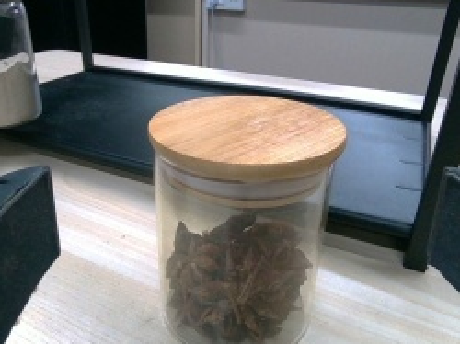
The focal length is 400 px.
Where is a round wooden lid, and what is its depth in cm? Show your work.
Position in the image: (234, 138)
Edge pixels: (151, 138), (345, 138)
Size in the image = 345 - 151 = 194 px
Real size ≈ 6.1 cm
Distance from the camera = focal length × real size / size in the image = 400 × 6.1 / 194 = 12.6 cm
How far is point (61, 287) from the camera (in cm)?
18.4
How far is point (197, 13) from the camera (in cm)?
176.9
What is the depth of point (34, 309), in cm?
17.2
